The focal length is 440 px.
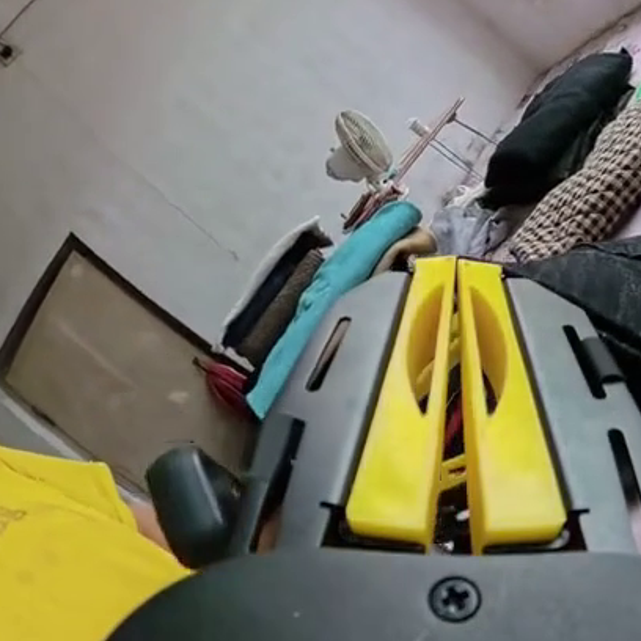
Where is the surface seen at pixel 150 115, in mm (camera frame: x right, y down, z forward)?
(-1010, -1084, 2241)

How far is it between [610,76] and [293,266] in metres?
1.214

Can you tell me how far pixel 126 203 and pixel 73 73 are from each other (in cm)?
84.6

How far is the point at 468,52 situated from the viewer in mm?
2289

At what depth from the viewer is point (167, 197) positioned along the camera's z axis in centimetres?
235.9

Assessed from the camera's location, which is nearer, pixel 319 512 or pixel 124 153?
pixel 319 512

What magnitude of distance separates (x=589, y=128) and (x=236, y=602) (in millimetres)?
1465

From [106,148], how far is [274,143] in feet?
3.210

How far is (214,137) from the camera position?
229.4cm

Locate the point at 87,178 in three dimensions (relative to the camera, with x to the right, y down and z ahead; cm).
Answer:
(-137.3, -74.0, 230.2)

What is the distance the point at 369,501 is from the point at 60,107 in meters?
2.894

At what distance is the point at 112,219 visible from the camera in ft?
7.761

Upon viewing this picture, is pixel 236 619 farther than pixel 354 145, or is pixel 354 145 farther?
pixel 354 145

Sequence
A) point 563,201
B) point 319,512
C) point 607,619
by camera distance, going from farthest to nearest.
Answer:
point 563,201 > point 319,512 > point 607,619

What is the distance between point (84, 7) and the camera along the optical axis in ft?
6.674

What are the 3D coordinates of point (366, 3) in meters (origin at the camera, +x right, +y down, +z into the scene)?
(0.178, -1.863, 2.163)

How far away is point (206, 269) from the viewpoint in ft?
8.048

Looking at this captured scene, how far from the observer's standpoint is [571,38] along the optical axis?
6.245 ft

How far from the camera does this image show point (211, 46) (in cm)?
216.0

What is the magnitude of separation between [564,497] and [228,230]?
247.2cm

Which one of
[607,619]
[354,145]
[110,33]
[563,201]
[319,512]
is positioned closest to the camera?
[607,619]

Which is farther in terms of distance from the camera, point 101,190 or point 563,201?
point 101,190

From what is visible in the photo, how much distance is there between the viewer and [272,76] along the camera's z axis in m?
2.230
